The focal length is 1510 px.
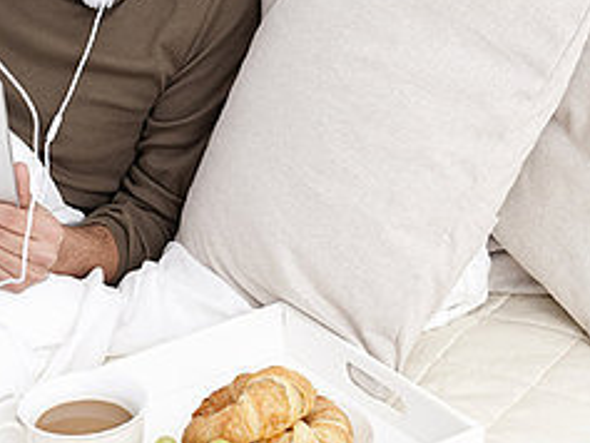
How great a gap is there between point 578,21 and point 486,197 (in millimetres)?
202

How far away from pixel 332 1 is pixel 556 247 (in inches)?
14.0

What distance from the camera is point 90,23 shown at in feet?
5.86

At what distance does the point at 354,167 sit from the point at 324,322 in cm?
16

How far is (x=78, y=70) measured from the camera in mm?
1739

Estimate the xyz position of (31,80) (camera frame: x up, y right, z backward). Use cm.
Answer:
(17, -31, -178)

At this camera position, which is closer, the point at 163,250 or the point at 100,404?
the point at 100,404

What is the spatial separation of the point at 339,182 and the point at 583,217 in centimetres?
26

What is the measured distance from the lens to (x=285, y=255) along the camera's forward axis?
61.6 inches

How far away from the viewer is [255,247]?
1.58 meters

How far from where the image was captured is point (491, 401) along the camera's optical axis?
1.52m

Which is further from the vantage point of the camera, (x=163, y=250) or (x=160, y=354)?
(x=163, y=250)

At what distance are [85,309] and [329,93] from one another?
0.34m

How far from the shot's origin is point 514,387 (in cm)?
155

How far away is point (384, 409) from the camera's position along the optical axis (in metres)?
1.47

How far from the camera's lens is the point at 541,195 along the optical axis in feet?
5.31

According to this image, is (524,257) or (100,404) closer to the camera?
(100,404)

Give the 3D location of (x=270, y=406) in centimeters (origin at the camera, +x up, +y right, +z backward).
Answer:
(-16, -2, -133)

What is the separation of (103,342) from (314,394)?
260mm

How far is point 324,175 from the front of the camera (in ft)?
5.10

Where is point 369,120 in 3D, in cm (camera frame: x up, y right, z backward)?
(10, 8, -154)
